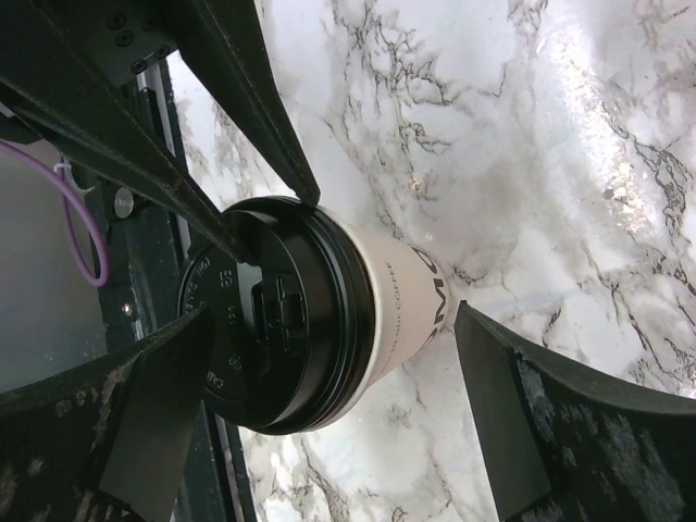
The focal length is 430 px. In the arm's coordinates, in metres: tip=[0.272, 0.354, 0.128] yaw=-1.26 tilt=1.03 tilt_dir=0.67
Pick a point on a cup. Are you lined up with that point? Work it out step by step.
Cup: at (337, 301)
Going straight down, the gripper lands at: (333, 319)
Offset right in the picture ~ 0.007 m
Offset up in the picture ~ 0.006 m
Picture right, in the arm's axes = (cos(yaw), sin(yaw)) = (cos(-1.26), sin(-1.26)) = (0.306, -0.952)
Picture up, in the arm's axes = (-sin(yaw), cos(yaw)) = (0.952, 0.306)
Move = offset right * picture right + offset up * picture up = 0.007 * (0.306, -0.952) + 0.006 * (0.952, 0.306) = (0.008, -0.005) m
Goal = tip + move = (0.272, 0.354) + (0.008, -0.005) = (0.280, 0.349) m
Distance to move = sqrt(0.008**2 + (-0.005)**2) = 0.009 m
Lined up (within 0.02 m)? 0.009 < 0.02, so yes
